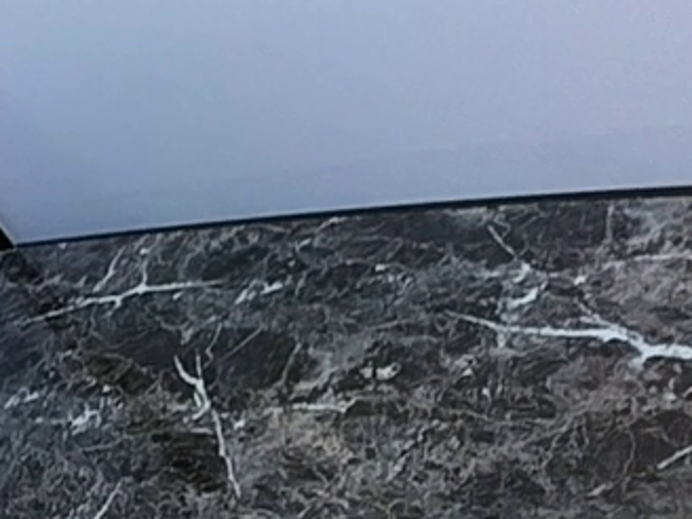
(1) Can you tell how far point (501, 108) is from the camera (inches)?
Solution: 21.3 inches
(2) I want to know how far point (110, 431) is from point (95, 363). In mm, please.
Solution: 98 millimeters
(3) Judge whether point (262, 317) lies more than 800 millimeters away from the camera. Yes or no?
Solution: no
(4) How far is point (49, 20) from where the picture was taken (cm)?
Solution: 63.7 centimeters
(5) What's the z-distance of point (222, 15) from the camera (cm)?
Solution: 57.2 centimeters
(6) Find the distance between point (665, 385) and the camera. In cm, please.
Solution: 38.6 centimeters
